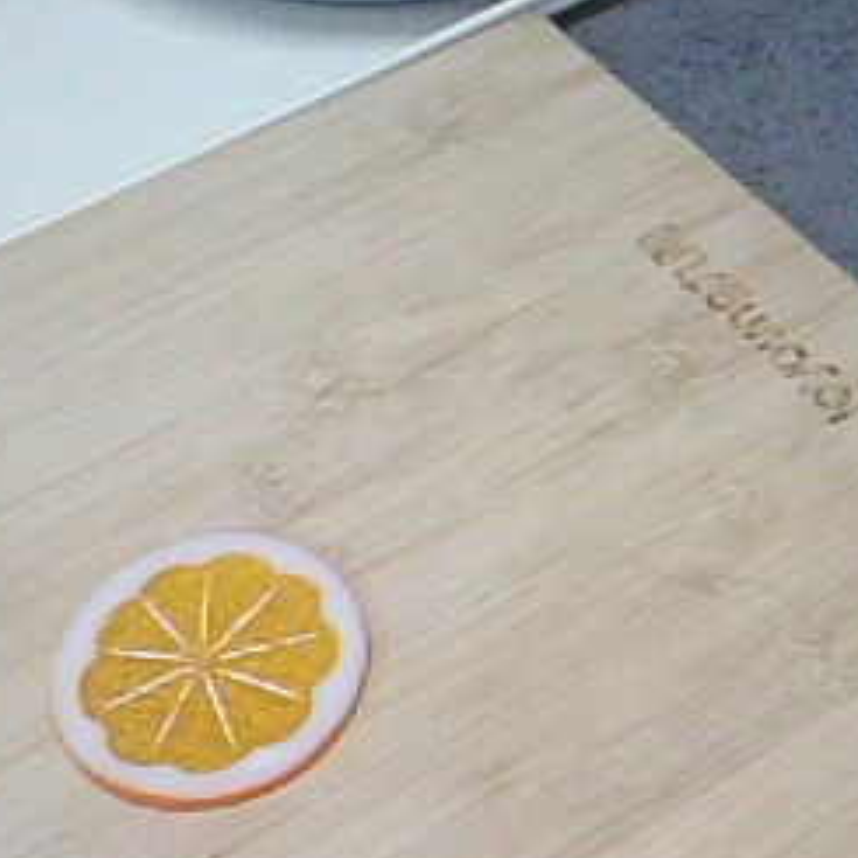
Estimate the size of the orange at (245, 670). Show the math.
Physical size ≈ 5.5 cm
Endpoints: (57, 670), (365, 670)
Size in the image = 365 − 57 = 308 px
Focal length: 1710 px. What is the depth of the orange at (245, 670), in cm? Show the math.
Depth = focal length × physical size / size in the image = 1710 × 5.5 / 308 = 30.5 cm
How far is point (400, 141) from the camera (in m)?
0.398
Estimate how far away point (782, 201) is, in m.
0.394
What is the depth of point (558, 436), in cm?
34.0
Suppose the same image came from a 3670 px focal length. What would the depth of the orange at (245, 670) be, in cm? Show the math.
Depth = focal length × physical size / size in the image = 3670 × 5.5 / 308 = 65.5 cm
